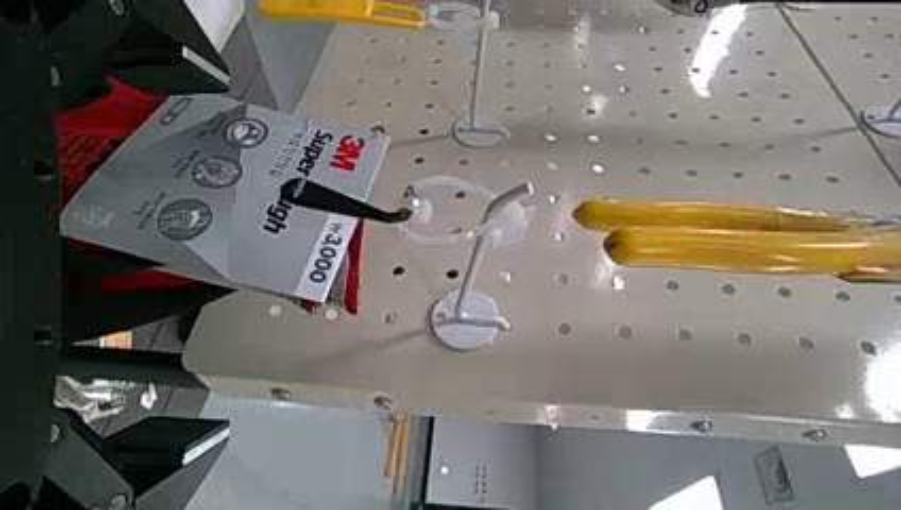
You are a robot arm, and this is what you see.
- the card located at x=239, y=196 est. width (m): 0.084
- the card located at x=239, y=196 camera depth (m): 0.153
